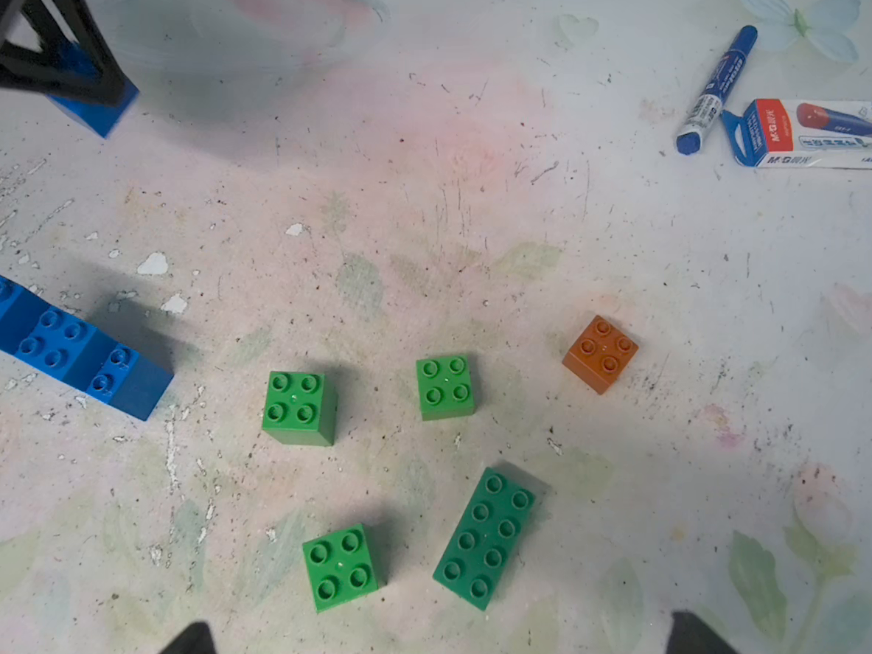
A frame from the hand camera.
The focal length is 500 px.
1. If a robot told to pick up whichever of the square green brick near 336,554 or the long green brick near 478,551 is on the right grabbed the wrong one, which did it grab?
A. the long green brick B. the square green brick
B.
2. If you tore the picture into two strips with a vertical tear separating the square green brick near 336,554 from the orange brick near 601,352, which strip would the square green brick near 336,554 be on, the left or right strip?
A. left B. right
A.
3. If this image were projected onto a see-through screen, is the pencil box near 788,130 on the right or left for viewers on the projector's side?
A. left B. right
B.
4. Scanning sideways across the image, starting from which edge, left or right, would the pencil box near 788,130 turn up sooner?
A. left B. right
B.
